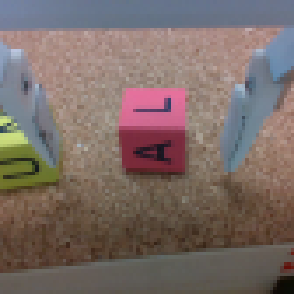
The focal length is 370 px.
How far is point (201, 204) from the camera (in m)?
0.20
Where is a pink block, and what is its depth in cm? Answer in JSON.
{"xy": [152, 120], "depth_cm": 19.3}
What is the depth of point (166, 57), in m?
0.29
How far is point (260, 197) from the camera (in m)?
0.20
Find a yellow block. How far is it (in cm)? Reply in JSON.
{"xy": [19, 166], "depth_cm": 19.9}
